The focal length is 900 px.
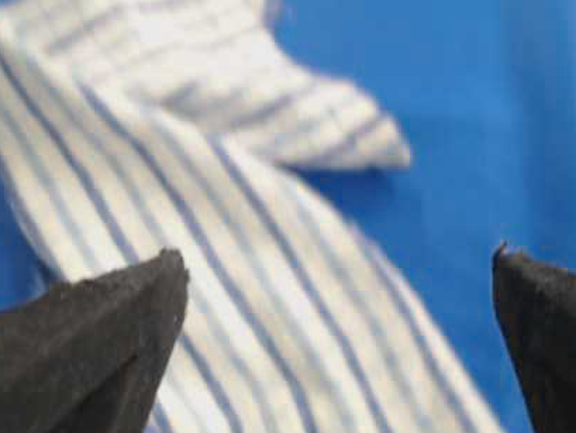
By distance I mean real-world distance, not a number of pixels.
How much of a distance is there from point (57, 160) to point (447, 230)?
0.16 m

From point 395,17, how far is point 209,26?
85 mm

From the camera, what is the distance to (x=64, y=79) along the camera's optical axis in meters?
0.37

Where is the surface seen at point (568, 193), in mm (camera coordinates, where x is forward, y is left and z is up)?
(366, -116, 9)

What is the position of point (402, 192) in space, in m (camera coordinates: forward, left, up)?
(0.372, -0.047, 0.010)

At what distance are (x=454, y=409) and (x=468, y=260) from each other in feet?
0.20

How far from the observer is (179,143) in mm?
369

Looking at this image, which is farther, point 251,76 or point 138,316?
point 251,76

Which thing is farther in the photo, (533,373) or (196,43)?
(196,43)

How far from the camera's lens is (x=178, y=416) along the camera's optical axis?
322 millimetres

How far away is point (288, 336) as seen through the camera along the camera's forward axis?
0.34 m

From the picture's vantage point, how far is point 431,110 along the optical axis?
1.276ft

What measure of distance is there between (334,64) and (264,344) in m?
0.14

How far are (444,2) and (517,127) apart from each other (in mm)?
74

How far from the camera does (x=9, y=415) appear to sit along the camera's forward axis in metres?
0.10

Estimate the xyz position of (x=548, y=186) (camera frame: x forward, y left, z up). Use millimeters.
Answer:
(368, -108, 12)

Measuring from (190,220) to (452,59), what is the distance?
140 mm

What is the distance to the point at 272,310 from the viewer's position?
0.34m

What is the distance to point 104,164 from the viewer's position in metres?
0.36

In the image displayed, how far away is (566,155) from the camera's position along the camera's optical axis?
1.228 feet

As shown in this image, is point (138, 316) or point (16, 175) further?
point (16, 175)
